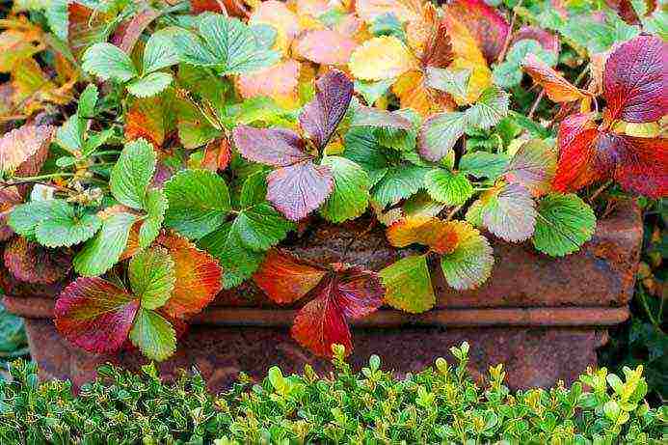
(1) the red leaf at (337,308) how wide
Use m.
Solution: 0.059
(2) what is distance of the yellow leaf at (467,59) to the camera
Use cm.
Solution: 140.7
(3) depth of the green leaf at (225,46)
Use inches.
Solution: 51.4
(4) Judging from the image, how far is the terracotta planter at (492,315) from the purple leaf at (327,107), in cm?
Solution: 24.8
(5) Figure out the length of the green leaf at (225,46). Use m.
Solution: 0.101
